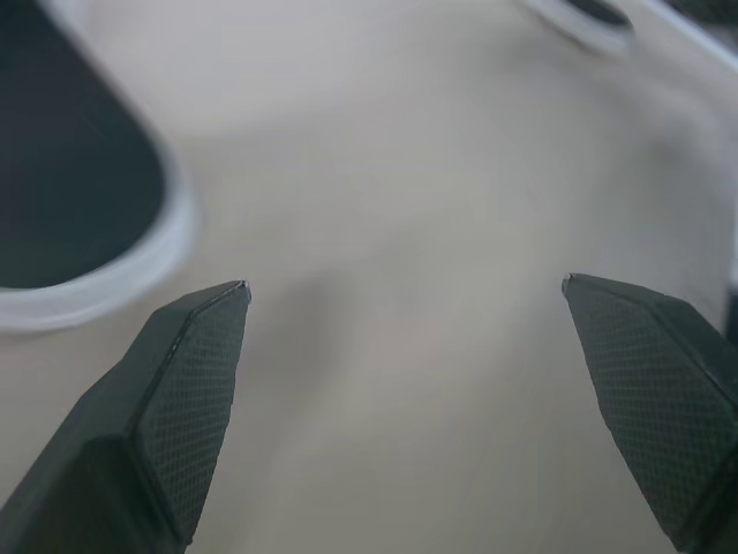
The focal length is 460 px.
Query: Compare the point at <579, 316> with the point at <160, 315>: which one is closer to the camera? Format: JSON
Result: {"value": "point at <160, 315>"}
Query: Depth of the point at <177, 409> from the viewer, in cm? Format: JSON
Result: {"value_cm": 6.4}
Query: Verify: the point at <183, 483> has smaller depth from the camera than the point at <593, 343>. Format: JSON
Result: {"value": true}
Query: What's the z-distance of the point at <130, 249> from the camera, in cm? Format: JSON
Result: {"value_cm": 10.9}
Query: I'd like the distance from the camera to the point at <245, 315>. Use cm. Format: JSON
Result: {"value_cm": 9.9}
